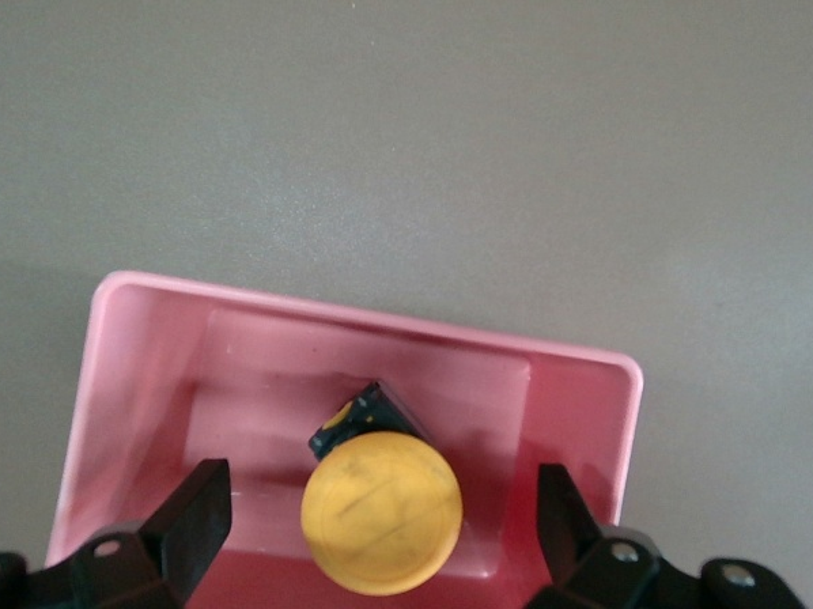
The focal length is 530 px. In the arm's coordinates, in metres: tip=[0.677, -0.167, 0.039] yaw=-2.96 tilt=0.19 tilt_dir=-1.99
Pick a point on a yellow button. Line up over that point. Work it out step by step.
Yellow button: pixel (382, 500)
Where the gripper would land: (388, 476)
Gap right in the image ≈ -0.004 m
Gap up in the image ≈ 0.008 m, ignoring height (the point only appears below the landing spot because of the viewpoint)
Image right, in the arm's axes = (cos(yaw), sin(yaw)) = (cos(-2.96), sin(-2.96)) = (-0.984, -0.181)
Image up, in the arm's axes = (-sin(yaw), cos(yaw)) = (0.181, -0.984)
Move = gap right × image right + gap up × image up = -0.004 × (-0.984, -0.181) + 0.008 × (0.181, -0.984) = (0.005, -0.007) m
Goal = tip + move = (0.677, -0.167) + (0.005, -0.007) = (0.682, -0.174) m
Length of the move = √(0.005² + (-0.007)²) = 0.009 m
Lined up already (within 0.02 m)? 0.009 < 0.02, so yes
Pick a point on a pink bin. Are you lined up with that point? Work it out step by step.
Pink bin: pixel (197, 370)
Where the gripper would land: (388, 476)
Gap right in the image ≈ -0.070 m
Gap up in the image ≈ 0.031 m
Image right, in the arm's axes = (cos(yaw), sin(yaw)) = (cos(-2.96), sin(-2.96)) = (-0.984, -0.181)
Image up, in the arm's axes = (-sin(yaw), cos(yaw)) = (0.181, -0.984)
Move = gap right × image right + gap up × image up = -0.070 × (-0.984, -0.181) + 0.031 × (0.181, -0.984) = (0.074, -0.018) m
Goal = tip + move = (0.677, -0.167) + (0.074, -0.018) = (0.751, -0.185) m
Length of the move = √(0.074² + (-0.018)²) = 0.076 m
Lined up (within 0.02 m)? 0.076 ≥ 0.02, so no
